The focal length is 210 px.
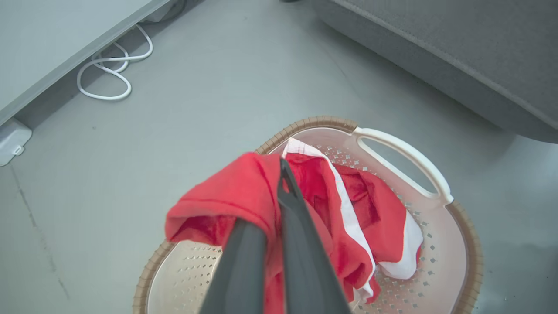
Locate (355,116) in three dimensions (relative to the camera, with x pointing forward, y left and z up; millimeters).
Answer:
(414, -148, 66)

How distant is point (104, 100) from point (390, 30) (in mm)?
576

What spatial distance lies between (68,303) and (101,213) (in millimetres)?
144

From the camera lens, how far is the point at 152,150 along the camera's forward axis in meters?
0.401

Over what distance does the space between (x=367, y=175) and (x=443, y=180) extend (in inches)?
2.87

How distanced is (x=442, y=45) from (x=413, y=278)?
311mm

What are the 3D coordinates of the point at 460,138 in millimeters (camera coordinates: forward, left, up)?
(383, -334, 21)

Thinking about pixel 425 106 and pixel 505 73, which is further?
pixel 425 106

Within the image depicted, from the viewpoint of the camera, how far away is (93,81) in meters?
0.469

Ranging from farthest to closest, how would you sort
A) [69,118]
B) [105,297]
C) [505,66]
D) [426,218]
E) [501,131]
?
[69,118] → [501,131] → [105,297] → [505,66] → [426,218]

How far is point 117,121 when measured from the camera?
16.83 inches

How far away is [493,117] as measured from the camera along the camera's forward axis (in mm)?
327

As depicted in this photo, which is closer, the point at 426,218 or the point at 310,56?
the point at 426,218

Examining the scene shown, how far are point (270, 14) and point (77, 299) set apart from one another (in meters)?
0.683

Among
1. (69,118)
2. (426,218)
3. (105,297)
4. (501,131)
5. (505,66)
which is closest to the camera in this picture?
(426,218)

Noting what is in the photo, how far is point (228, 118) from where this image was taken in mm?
421

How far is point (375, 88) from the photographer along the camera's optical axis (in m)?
0.436

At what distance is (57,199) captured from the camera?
1.220 feet

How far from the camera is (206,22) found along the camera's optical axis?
52.4 cm

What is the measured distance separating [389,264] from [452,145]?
0.939 ft

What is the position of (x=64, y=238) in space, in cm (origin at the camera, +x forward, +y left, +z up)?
(34.7, 37.2, -15.3)

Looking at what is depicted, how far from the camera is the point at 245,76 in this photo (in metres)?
0.457

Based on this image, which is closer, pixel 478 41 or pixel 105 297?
pixel 478 41
